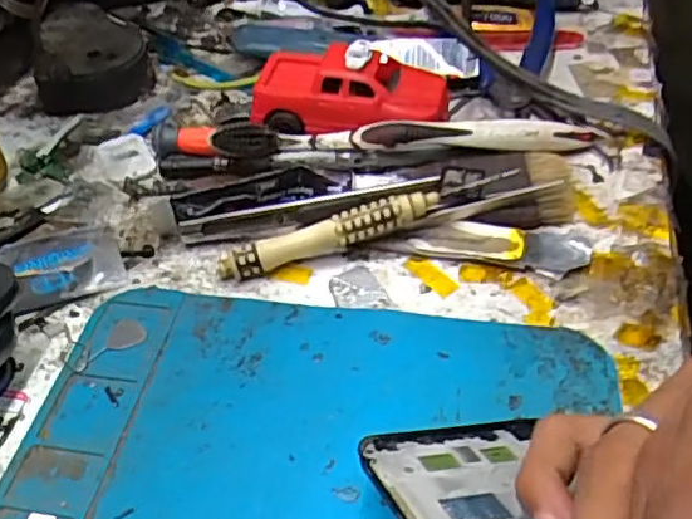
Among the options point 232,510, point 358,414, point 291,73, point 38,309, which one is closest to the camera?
point 232,510

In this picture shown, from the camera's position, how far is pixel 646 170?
0.349m

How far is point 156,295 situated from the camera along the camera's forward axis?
29.5 cm

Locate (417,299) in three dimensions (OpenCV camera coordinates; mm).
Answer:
(28, 17, 291)

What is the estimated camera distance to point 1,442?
24.5 centimetres

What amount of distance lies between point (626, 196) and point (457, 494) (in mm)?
191

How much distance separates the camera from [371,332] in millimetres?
277

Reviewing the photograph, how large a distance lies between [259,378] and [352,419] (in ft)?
0.126

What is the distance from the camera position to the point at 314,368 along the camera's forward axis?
26.4 cm

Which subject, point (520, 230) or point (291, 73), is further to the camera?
point (291, 73)

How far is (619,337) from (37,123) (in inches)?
12.41

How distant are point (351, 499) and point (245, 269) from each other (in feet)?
0.359

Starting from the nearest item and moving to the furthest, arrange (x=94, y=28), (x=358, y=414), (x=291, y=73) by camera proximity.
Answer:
1. (x=358, y=414)
2. (x=291, y=73)
3. (x=94, y=28)

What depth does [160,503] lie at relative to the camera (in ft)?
0.734

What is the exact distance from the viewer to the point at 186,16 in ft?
1.621

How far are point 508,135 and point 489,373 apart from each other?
129 millimetres

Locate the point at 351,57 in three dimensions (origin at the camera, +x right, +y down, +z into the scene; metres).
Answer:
(0.002, -0.095, 0.355)

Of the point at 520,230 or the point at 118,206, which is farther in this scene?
the point at 118,206

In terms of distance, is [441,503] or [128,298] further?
[128,298]

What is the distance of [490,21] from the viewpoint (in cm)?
45.1

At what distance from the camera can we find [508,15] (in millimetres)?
452

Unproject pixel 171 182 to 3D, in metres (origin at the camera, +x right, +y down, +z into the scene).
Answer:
(-0.084, -0.036, 0.352)

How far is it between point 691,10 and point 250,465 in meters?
0.515
